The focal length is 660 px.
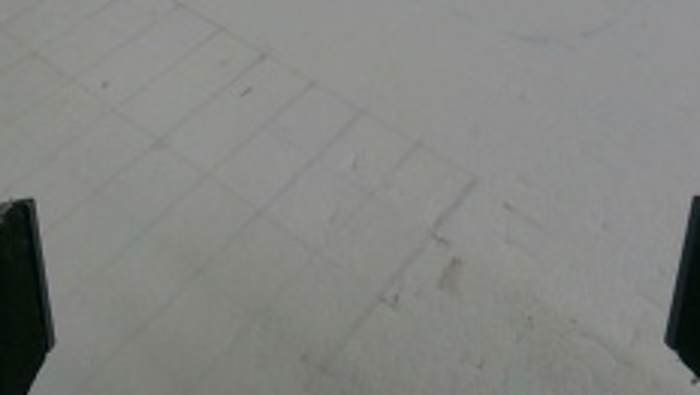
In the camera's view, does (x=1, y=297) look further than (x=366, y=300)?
No

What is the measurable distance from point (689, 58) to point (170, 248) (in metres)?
0.179

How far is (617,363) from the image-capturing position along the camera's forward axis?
0.161 metres

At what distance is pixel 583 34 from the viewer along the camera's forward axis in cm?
23.0

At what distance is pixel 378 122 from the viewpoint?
0.653 feet

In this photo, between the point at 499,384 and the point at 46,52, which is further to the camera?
the point at 46,52

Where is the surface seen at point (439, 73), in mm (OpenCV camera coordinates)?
(28, -39, 213)

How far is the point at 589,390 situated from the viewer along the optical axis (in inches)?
6.15

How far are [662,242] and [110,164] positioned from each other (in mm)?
152

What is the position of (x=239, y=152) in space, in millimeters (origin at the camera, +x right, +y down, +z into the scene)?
(-32, -13, 187)

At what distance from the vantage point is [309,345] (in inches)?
6.12

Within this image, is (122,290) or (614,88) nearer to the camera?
(122,290)

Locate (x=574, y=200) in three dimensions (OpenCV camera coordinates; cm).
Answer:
(6.2, 0.1, 18.8)

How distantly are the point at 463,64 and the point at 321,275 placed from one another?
0.091 meters

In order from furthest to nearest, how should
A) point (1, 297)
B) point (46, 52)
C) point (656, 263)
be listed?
point (46, 52), point (656, 263), point (1, 297)

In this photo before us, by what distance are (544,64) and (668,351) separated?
0.098m

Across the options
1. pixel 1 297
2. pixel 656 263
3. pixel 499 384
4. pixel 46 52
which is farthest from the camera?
pixel 46 52

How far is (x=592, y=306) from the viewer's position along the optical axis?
169mm

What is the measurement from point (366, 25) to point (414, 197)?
0.237 feet

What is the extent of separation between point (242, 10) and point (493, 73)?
87 mm

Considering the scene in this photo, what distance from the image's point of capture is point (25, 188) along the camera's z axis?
6.80 inches

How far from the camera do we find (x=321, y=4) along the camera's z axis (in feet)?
0.753

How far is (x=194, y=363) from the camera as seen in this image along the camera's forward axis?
15.0 cm
